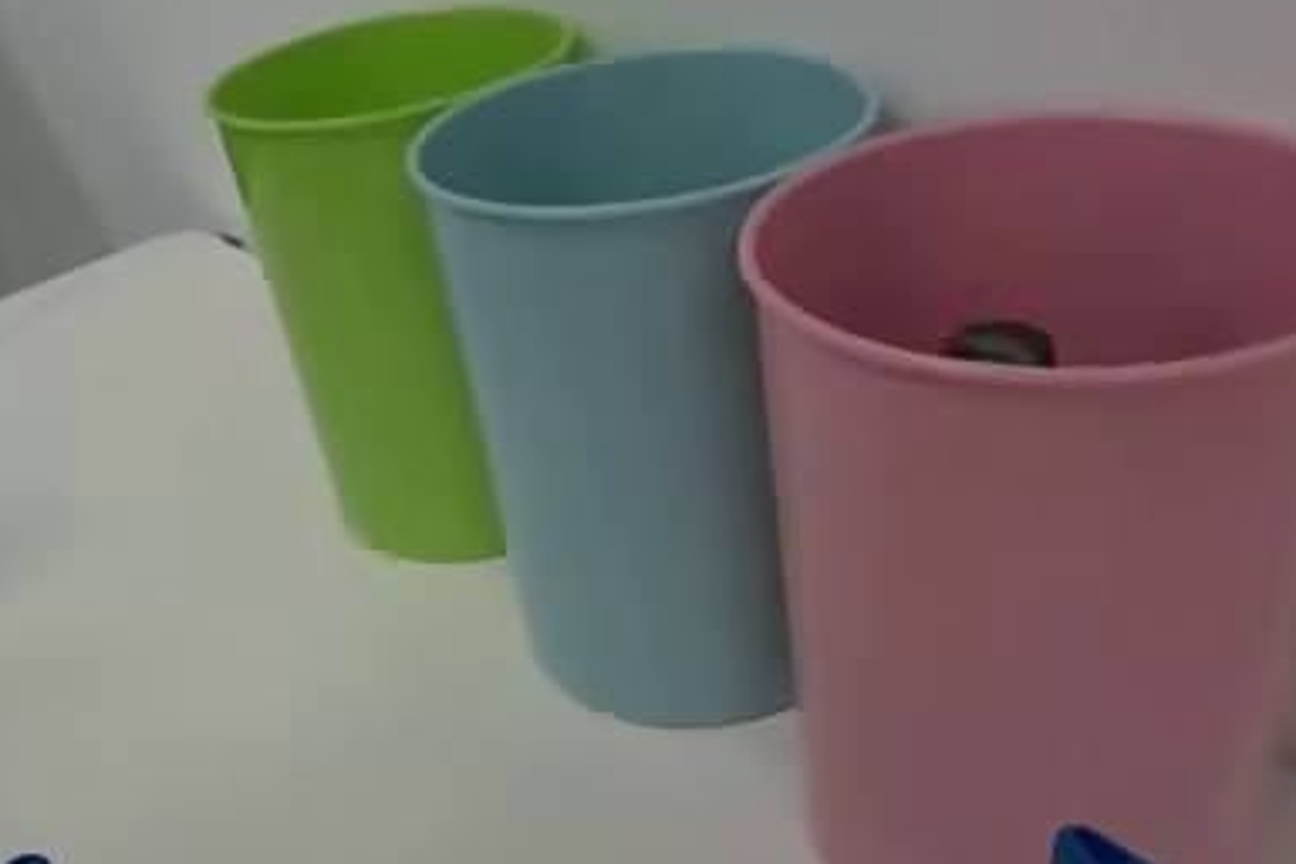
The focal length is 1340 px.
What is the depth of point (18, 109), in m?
1.355
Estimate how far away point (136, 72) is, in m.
1.058
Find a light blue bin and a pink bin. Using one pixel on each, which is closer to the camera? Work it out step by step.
Light blue bin: pixel (609, 335), depth ≈ 42.7 cm
Pink bin: pixel (980, 619), depth ≈ 33.7 cm
Compare the depths: 33.7 < 42.7
Closer to the camera: pink bin
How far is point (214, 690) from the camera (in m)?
0.595
